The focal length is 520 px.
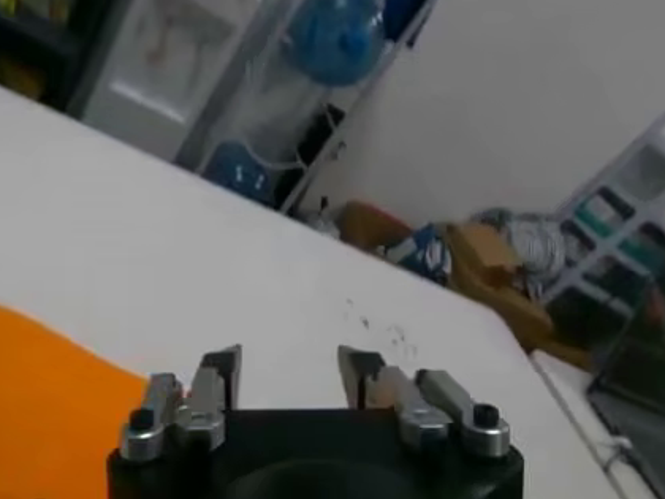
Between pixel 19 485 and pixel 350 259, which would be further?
pixel 350 259

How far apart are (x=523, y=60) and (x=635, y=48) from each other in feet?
1.460

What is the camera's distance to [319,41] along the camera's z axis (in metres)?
1.442

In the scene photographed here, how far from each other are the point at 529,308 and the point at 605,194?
63.2cm

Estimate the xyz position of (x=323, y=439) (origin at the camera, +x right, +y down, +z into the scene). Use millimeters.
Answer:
(-3, 59, 162)

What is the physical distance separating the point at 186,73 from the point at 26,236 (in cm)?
121.9

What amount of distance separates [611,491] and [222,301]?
1.702ft

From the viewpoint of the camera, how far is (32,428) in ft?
0.875

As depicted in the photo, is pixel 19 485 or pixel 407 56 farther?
pixel 407 56

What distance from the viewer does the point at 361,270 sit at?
677 mm

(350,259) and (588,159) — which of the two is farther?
(588,159)

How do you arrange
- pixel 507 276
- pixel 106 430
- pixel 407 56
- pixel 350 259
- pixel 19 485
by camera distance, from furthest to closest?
pixel 507 276
pixel 407 56
pixel 350 259
pixel 106 430
pixel 19 485

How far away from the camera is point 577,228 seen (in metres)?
2.428

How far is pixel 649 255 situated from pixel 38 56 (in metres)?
2.457

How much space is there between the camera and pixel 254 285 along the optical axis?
0.502 m

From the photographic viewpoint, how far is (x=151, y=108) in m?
1.476

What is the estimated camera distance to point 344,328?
548 millimetres

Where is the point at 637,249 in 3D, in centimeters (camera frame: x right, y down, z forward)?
(125.9, -0.2, 231.0)

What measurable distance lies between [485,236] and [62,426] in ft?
7.197

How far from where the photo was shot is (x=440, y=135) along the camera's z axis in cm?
218.2

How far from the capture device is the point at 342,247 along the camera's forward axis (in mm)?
692

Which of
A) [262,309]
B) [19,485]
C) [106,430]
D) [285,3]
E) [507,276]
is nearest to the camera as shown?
[19,485]

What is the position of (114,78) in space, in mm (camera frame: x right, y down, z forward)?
(-619, -486, 1407)
